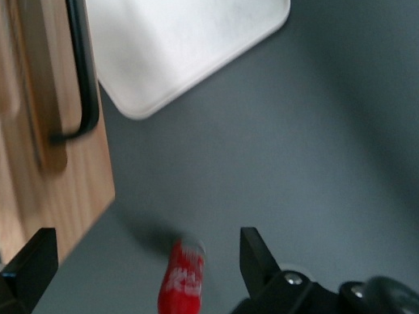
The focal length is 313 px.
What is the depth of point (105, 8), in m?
0.432
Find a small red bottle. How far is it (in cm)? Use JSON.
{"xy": [181, 284], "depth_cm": 36.9}
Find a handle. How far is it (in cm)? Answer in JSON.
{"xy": [82, 54], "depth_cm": 17.0}
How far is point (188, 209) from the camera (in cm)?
46.7
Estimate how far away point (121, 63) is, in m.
0.442
